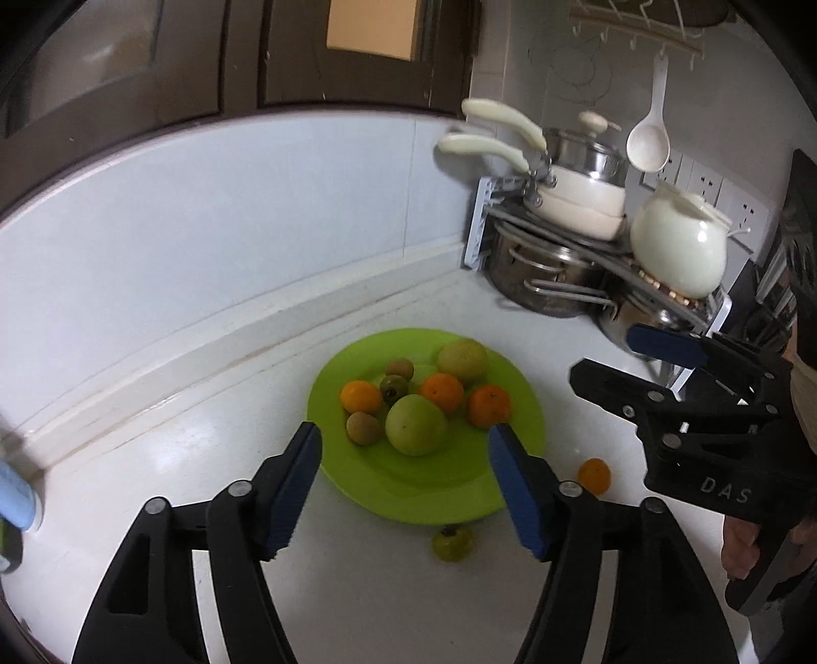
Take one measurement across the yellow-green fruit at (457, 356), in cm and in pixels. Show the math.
True span ≈ 4.8 cm
Endpoints: (442, 348), (485, 371)
Span in pixels = √((485 − 442)² + (371 − 348)²) = 49 px
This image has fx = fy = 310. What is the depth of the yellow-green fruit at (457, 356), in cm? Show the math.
Depth = focal length × true span ÷ span in pixels = 310 × 4.8 ÷ 49 = 30.4 cm
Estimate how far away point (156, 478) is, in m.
0.204
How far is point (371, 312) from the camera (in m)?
0.419
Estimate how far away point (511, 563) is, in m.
0.191
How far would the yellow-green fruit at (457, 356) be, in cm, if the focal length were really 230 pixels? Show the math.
Depth = focal length × true span ÷ span in pixels = 230 × 4.8 ÷ 49 = 22.5 cm
